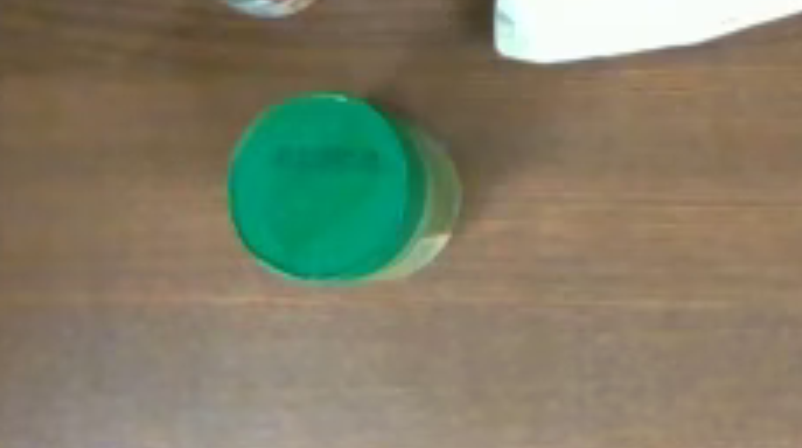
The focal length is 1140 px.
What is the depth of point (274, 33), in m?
0.492
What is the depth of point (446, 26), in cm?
48.2
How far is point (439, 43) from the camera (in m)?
0.481
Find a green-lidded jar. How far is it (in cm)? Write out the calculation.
Pixel: (341, 173)
Edges: (344, 96), (344, 281)
Apparent span = 281 − 96 = 185 px
True span ≈ 6.3 cm
Distance = focal length × true span ÷ apparent span = 1140 × 6.3 ÷ 185 = 38.8 cm
